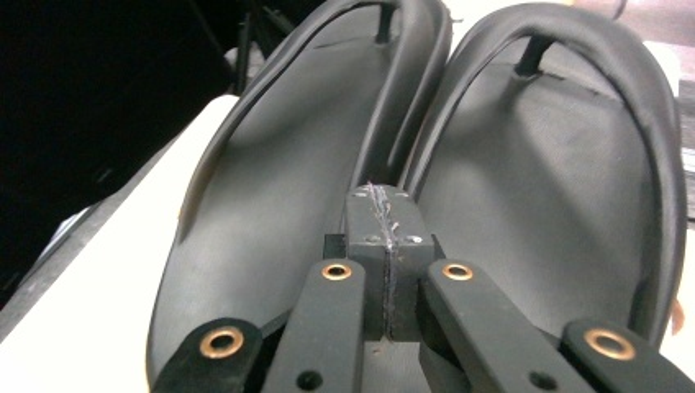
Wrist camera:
[request] How far back is point (220, 90) relative to point (23, 156), as seen by the camera?
[reply] My estimate is 0.435 m.
[request] Less than 0.6 m between the lens and point (130, 377)? True or false?
[reply] True.
[request] How far back from the lens is point (90, 99)?
[reply] About 1.014 m from the camera.
[request] how far away is point (422, 256) from the camera in this shot
[reply] Close to 0.082 m.
[request] What's the depth of point (123, 61) in this frame?
[reply] Around 1.045 m.
[request] I need the actual distance from point (90, 99) to point (23, 156), not the on-screen one.
[reply] Best guess: 0.225 m.
[request] How far off is point (228, 329) from whoever took this picture?
[reply] It's roughly 0.061 m from the lens.
